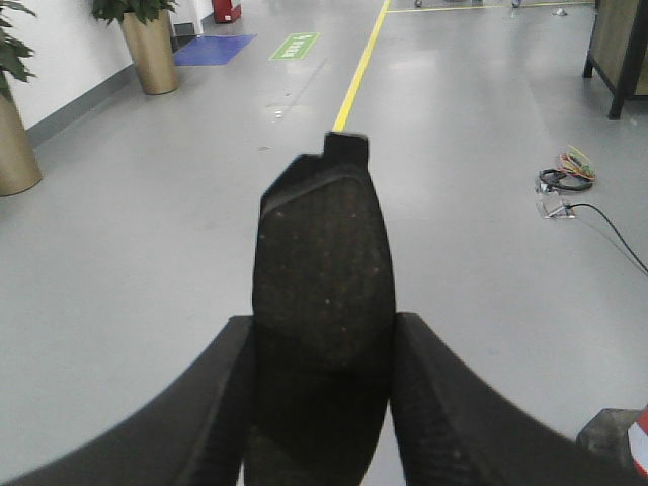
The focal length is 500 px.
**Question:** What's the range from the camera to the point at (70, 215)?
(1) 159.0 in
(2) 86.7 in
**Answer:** 2

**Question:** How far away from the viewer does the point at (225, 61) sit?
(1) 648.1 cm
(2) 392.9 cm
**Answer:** 2

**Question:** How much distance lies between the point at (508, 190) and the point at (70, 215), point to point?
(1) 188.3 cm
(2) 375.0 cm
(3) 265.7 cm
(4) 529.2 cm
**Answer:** 1

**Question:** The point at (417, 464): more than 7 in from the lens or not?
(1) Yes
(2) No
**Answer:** 2

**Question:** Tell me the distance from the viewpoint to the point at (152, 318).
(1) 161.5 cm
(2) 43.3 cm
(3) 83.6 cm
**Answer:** 1

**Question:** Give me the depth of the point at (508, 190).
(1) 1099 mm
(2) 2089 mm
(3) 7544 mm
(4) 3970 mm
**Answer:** 2

